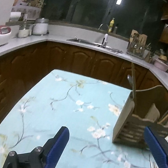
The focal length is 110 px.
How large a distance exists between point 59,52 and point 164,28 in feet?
6.436

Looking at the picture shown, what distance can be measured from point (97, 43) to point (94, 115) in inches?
64.93

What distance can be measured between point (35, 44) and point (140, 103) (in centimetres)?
134.7

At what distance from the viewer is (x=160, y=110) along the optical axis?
242 mm

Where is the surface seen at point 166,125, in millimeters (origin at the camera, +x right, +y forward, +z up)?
(208, 196, -102)

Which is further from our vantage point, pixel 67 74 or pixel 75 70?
pixel 75 70

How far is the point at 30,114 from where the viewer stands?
305mm

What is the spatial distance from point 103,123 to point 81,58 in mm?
1182

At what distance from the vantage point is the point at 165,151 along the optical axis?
5.0cm

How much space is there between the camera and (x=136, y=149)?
0.817ft

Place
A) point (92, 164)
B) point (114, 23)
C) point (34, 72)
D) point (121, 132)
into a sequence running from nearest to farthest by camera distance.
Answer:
point (92, 164) < point (121, 132) < point (34, 72) < point (114, 23)

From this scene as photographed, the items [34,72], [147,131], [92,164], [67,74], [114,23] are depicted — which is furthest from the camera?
[114,23]

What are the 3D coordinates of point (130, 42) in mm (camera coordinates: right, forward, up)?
(703, 1513, 699)

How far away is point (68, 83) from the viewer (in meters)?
0.501

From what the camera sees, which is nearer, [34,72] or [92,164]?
[92,164]

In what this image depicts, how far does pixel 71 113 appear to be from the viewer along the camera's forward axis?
0.346 meters

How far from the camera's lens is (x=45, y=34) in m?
1.765

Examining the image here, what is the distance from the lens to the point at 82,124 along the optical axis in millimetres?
315

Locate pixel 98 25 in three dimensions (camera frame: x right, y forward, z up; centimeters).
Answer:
(22.3, 181.8, 111.4)

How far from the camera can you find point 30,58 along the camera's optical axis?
4.000 ft

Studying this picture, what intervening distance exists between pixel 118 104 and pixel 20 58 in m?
1.121

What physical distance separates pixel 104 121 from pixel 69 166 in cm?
19.3
